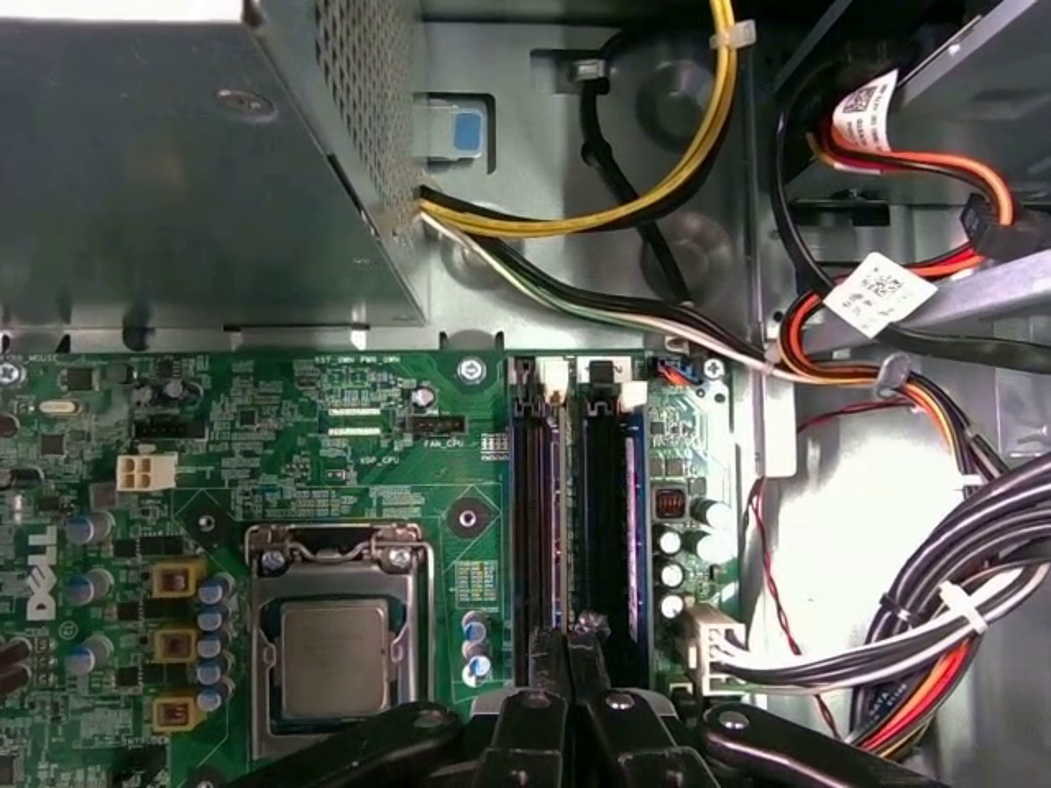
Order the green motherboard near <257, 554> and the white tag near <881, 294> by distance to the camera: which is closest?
the white tag
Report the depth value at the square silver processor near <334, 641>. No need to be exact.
18cm
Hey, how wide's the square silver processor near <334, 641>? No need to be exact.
3cm
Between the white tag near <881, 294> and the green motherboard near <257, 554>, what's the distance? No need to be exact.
17cm
